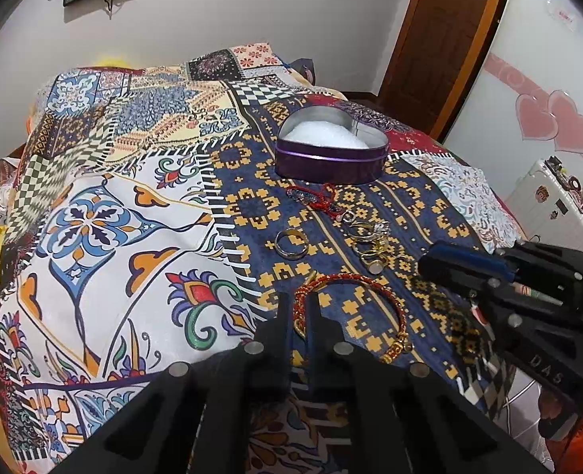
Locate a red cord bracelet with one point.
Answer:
[316, 199]

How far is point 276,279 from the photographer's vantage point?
141 millimetres

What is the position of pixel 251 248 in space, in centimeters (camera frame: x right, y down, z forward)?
(-2.6, 0.7, 15.5)

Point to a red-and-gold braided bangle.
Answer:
(351, 313)

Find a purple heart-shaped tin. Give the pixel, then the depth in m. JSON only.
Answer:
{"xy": [331, 163], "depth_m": 0.183}

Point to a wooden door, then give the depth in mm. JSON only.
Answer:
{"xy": [439, 54], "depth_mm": 1148}

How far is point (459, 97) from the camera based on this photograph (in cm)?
78.3

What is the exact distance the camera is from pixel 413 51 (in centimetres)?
132.6

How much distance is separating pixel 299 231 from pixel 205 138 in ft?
0.508

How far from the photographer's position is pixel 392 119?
310 mm

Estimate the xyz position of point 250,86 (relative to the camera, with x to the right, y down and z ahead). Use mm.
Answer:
(-65, -228, 320)

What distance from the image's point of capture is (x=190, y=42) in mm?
928

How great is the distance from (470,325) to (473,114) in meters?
1.159

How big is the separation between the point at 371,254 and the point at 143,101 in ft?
1.164

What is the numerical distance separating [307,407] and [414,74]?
213.2 cm

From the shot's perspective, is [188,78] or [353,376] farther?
[188,78]

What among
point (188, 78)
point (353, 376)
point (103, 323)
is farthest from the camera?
point (188, 78)

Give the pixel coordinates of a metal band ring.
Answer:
[290, 244]

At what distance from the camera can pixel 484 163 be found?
2.713 feet

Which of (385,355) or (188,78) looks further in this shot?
(188,78)

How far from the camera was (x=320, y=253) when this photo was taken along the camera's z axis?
6.18 inches

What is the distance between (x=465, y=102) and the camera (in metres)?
0.800
